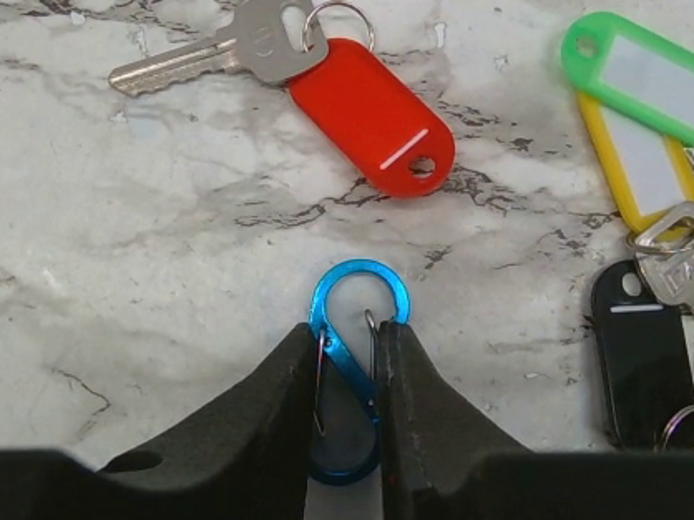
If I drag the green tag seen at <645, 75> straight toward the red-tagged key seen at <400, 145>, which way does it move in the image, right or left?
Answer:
left
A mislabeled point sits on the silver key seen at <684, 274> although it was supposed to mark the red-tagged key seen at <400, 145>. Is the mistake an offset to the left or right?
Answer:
right
